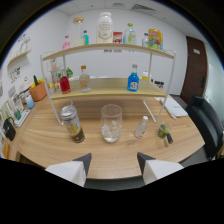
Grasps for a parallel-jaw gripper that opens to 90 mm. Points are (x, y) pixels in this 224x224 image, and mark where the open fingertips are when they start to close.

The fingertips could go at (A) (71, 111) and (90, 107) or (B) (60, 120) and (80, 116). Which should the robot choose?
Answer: B

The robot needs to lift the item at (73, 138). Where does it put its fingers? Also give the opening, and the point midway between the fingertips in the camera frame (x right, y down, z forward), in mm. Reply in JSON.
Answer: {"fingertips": [[59, 121], [80, 113]], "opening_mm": 75, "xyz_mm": [-134, 16, 258]}

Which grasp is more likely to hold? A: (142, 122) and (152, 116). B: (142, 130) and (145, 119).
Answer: B

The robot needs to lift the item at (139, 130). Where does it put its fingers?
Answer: [[135, 125], [151, 124]]

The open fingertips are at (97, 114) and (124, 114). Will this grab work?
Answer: Yes

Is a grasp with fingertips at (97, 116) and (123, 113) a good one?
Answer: Yes

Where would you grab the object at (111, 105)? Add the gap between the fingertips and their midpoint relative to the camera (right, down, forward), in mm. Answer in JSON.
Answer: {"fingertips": [[98, 118], [124, 118]], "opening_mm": 83, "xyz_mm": [-1, 18, 273]}

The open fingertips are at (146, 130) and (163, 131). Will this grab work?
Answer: No

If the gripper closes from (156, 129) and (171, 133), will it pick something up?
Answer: Yes

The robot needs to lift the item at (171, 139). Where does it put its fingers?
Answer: [[156, 133], [172, 131]]

